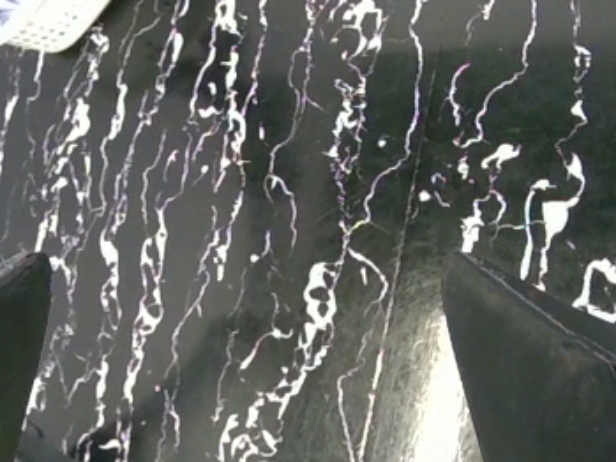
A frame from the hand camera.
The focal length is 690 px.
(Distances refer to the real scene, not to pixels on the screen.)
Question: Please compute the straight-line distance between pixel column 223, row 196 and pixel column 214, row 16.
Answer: Approx. 15.8 cm.

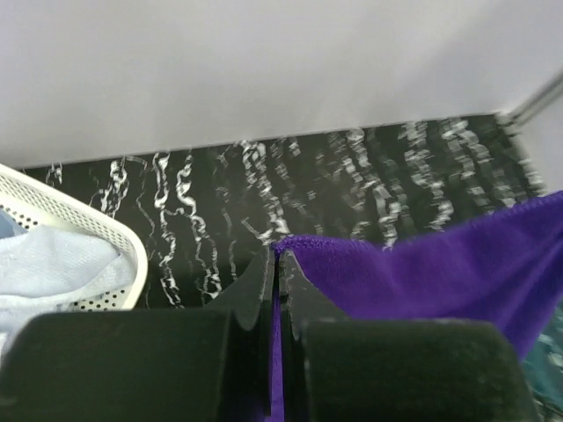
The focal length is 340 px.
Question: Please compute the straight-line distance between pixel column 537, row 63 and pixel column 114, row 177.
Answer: Approx. 81.2 cm.

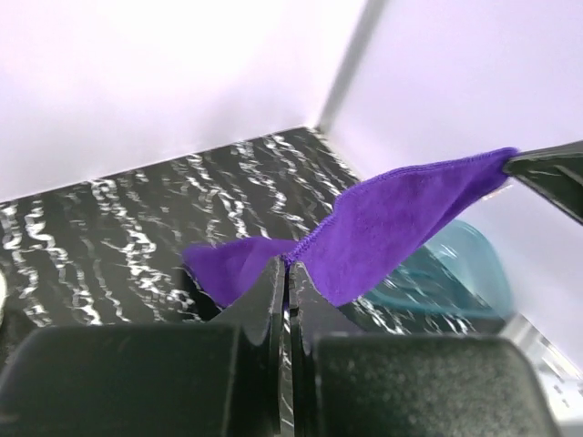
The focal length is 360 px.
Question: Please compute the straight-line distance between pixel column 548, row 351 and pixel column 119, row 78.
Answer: Approx. 103.9 cm.

